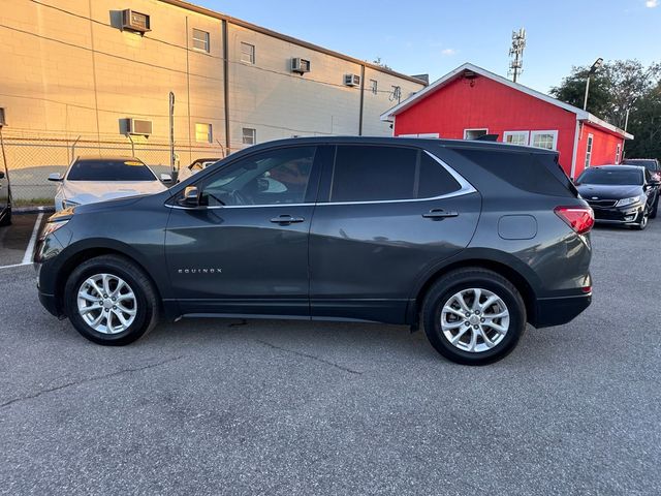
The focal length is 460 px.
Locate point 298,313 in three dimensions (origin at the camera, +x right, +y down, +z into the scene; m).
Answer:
(-0.26, 0.54, 3.79)

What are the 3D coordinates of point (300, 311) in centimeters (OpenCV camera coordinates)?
(-25, 52, 378)

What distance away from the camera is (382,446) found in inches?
103

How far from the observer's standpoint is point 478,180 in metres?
3.62

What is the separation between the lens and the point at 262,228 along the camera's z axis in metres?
3.69

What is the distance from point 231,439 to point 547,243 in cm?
263

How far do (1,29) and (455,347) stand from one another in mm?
15553

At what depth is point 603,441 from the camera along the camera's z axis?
269 cm

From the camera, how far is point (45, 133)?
14477 millimetres

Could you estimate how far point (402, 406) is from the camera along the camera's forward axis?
3.04 metres

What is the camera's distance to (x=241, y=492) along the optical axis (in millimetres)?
2232

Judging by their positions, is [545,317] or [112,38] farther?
[112,38]

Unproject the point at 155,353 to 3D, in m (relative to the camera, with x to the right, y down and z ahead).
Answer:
(-1.44, 0.87, 3.80)

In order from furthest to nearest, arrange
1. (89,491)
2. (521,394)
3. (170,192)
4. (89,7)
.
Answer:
1. (89,7)
2. (170,192)
3. (521,394)
4. (89,491)

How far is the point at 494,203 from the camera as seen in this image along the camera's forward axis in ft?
11.7

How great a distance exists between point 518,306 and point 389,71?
88.9ft

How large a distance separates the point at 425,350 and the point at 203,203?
2.24m

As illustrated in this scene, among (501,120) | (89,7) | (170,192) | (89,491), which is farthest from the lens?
(501,120)

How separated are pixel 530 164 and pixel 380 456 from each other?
2518 millimetres

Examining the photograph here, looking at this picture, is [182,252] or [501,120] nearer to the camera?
[182,252]

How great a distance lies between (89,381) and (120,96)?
15138mm

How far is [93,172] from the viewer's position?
29.6 ft
